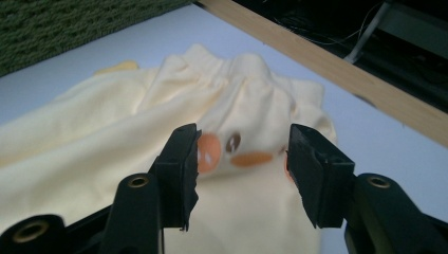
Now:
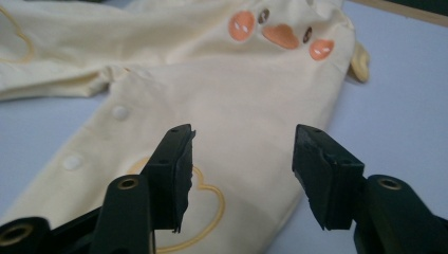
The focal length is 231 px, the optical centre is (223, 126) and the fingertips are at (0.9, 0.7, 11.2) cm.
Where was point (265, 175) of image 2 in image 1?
out of view
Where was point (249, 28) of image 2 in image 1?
[215, 159]
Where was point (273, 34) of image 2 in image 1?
[243, 161]
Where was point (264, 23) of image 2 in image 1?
[233, 154]
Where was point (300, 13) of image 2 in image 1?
[278, 133]
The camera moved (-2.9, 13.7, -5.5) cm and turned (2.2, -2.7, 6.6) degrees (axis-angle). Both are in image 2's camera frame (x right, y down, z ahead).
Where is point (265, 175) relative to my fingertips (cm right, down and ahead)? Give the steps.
Match in image 1: out of view, so can't triangulate
Estimated depth ≈ 15.0 cm
Right of the camera = (x - centre x) × depth / focal length = (265 - 223) × 15.0 / 231 = 2.7 cm
Down from the camera = (y - centre y) × depth / focal length = (175 - 126) × 15.0 / 231 = 3.2 cm
From the fingertips = (right, down, depth) - fingertips = (2.7, 3.2, 15.0) - (0.9, 0.7, 11.2) = (1.8, 2.5, 3.8) cm
Between the fingers? no
